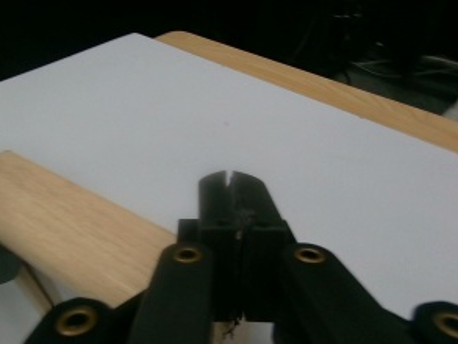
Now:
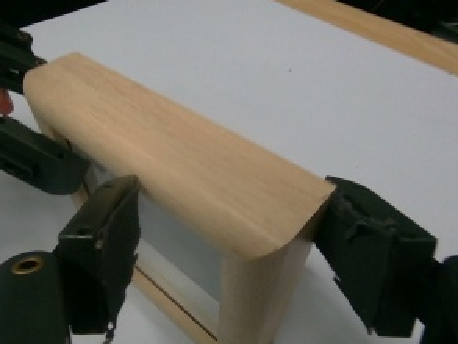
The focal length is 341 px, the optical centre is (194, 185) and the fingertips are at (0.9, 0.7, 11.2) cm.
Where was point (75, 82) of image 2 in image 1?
[7, 186]
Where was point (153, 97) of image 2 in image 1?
[87, 196]
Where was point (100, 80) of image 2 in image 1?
[33, 182]
